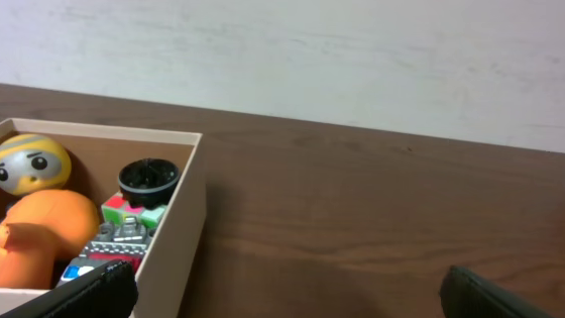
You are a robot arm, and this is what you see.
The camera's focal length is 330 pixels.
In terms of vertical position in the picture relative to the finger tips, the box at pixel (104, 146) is further up.
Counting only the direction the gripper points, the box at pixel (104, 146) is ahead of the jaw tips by 22 cm.
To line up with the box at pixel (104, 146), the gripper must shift left.
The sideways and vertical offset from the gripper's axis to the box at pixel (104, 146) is 17 cm to the left and 4 cm down.
